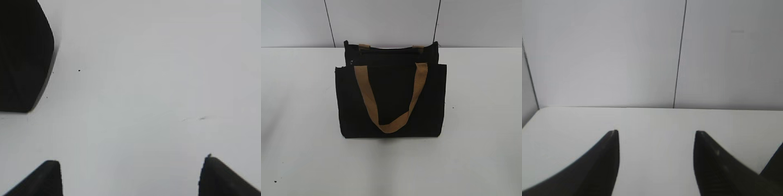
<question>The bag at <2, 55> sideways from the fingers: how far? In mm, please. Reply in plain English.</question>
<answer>The side-to-side move that centers the gripper on the bag at <2, 55> is 153mm to the left.</answer>
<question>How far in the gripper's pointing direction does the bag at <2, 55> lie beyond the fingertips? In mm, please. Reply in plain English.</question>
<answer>Measured along the approach axis, the fingertips are short of the bag at <2, 55> by 247mm.</answer>
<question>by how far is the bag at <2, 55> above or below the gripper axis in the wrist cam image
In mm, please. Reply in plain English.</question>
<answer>In the gripper's frame, the bag at <2, 55>'s up/down displacement from the approach line is 10mm up.</answer>
